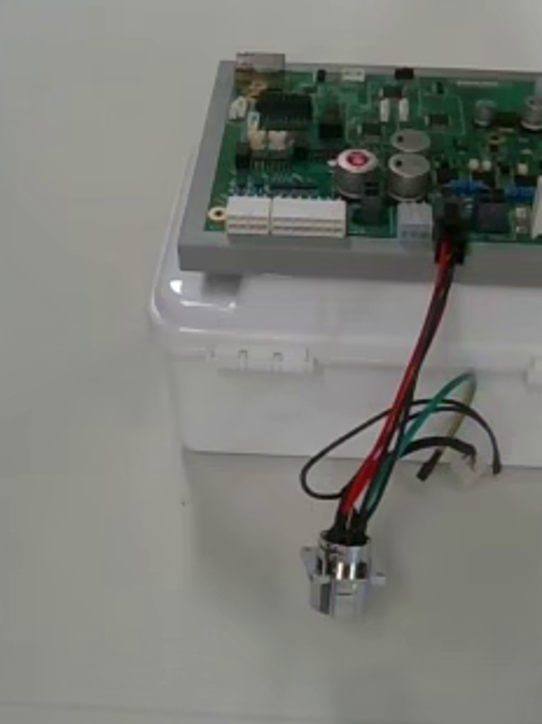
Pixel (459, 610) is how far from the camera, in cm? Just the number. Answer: 43.5
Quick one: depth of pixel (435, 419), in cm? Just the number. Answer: 46.0
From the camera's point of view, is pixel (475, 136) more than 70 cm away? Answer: no
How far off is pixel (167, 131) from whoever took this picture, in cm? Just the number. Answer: 73.7
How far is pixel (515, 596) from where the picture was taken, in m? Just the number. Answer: 0.439
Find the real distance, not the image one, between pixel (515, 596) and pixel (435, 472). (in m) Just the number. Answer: 0.080
